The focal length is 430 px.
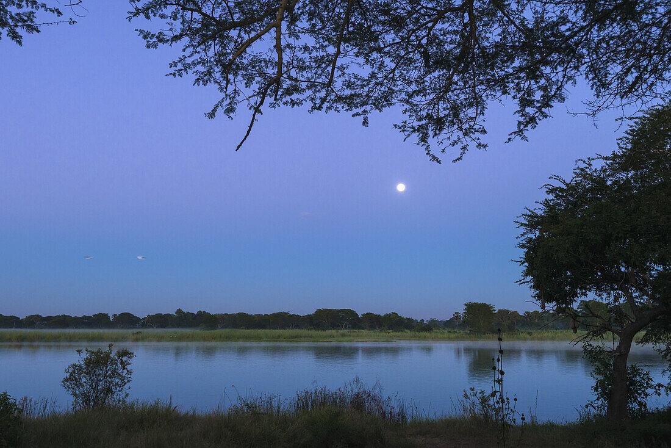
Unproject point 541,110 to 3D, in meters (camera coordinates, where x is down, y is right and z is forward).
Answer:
(-1.92, 3.48, 7.22)

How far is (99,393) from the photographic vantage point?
11.5 meters

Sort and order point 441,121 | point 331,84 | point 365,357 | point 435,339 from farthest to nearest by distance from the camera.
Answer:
point 435,339 > point 365,357 > point 441,121 > point 331,84

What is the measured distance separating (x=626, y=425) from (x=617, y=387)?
1.21 meters

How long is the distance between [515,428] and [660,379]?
21.9m

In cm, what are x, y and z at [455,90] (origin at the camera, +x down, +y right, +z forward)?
(-248, 222, 790)

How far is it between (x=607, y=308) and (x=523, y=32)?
7.70 meters

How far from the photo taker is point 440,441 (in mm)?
9406

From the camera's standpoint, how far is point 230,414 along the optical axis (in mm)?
9234

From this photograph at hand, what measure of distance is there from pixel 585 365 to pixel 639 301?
30.0 m

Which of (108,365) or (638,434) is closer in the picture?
(638,434)

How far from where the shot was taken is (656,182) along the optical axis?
10297mm

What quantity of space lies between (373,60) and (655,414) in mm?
10169

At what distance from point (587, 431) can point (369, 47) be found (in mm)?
9026

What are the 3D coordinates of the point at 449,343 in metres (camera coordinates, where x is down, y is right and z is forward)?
(17.00, 16.31, 60.84)

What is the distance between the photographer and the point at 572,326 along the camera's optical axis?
31.5 feet

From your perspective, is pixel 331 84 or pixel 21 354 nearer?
pixel 331 84

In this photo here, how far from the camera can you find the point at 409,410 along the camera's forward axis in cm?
1459

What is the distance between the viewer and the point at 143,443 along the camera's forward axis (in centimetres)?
691

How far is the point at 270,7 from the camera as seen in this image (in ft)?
22.3

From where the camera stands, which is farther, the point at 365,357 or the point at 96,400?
the point at 365,357

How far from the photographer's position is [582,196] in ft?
36.8

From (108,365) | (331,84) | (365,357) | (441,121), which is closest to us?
(331,84)
